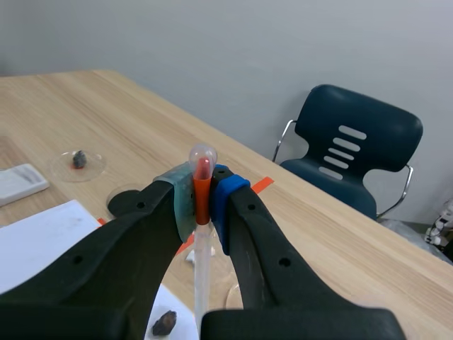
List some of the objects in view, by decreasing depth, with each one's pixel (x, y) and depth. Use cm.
1. dark blue chair: [348, 134], 109.2 cm
2. orange tape strip: [265, 182], 58.0 cm
3. clear petri dish: [134, 187], 48.2 cm
4. clear petri dish: [62, 168], 47.9 cm
5. clear petri dish: [233, 300], 35.2 cm
6. white paper sheet: [29, 245], 34.9 cm
7. dark brown rock: [165, 324], 29.4 cm

